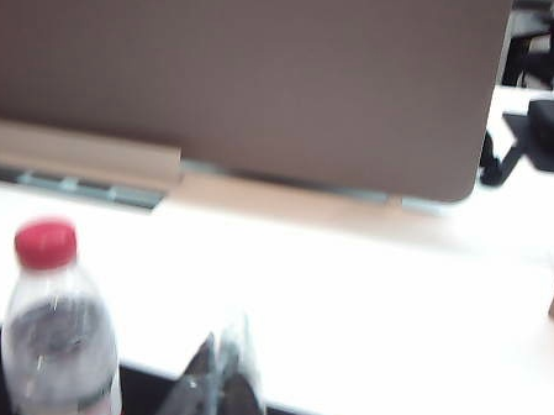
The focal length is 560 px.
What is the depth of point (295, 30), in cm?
73.5
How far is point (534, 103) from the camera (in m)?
1.08
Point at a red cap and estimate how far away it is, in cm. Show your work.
Location: (46, 242)
Opposite edges: (45, 220), (45, 269)
Apparent size = 269 − 220 = 49 px
Physical size ≈ 2.7 cm
Distance from the camera = focal length × physical size / apparent size = 560 × 2.7 / 49 = 30.9 cm
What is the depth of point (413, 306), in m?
0.61
